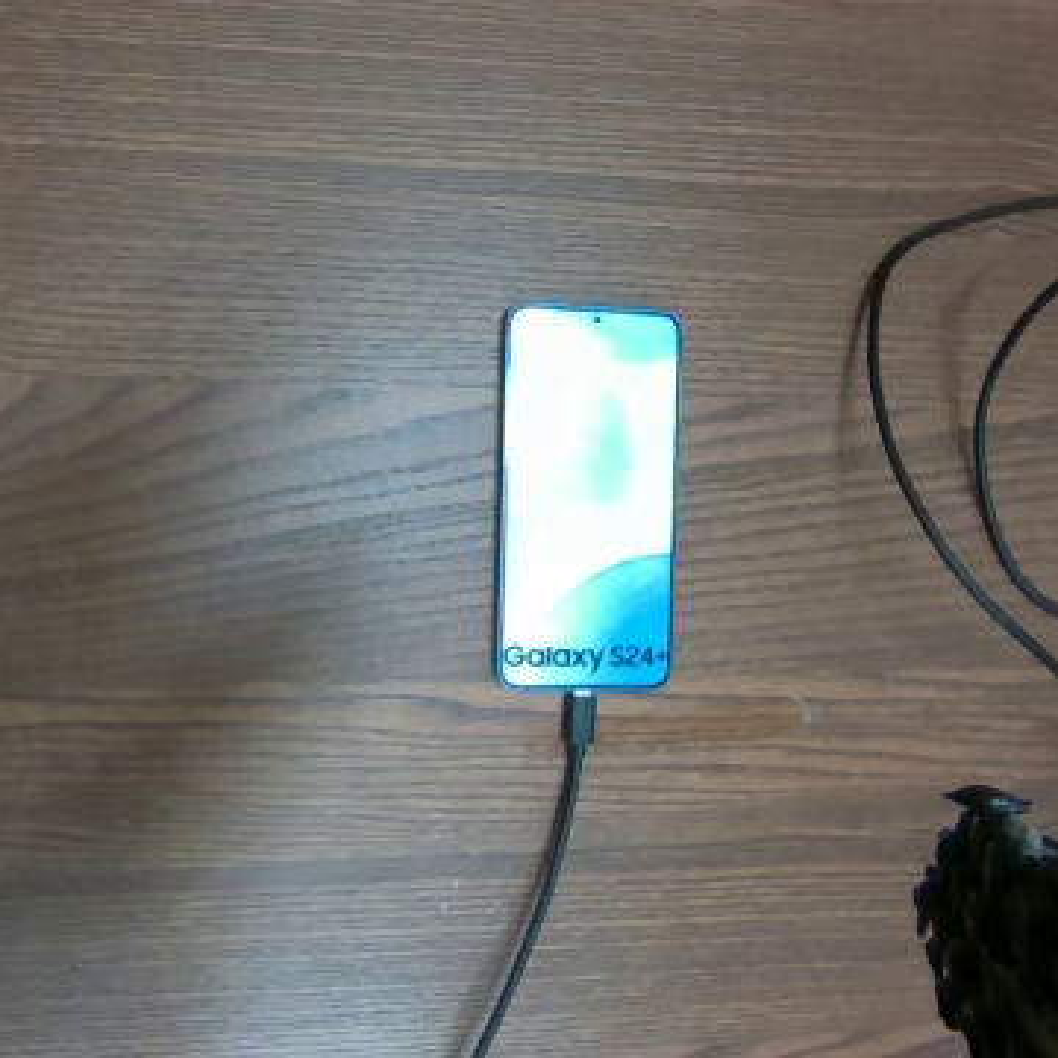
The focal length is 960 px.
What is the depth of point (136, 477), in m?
0.372
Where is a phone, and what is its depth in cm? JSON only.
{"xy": [589, 501], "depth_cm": 39.5}
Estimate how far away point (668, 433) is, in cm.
40.0
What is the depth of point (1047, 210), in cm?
44.0
